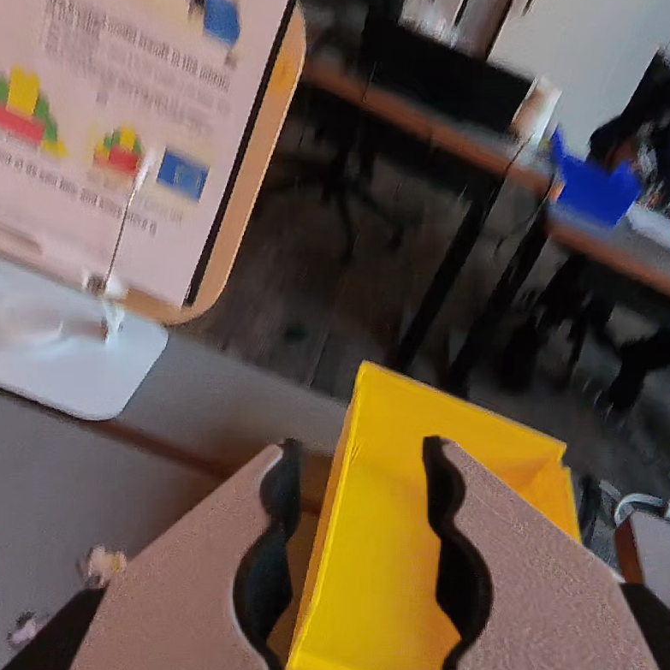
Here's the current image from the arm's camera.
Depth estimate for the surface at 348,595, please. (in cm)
52.8 centimetres.
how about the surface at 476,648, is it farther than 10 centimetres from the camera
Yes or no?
No.
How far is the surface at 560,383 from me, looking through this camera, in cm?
259.5 centimetres.
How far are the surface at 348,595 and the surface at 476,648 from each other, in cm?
48.4 centimetres.
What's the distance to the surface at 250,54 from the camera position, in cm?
50.2 centimetres.
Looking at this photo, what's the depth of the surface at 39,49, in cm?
51.3 centimetres.
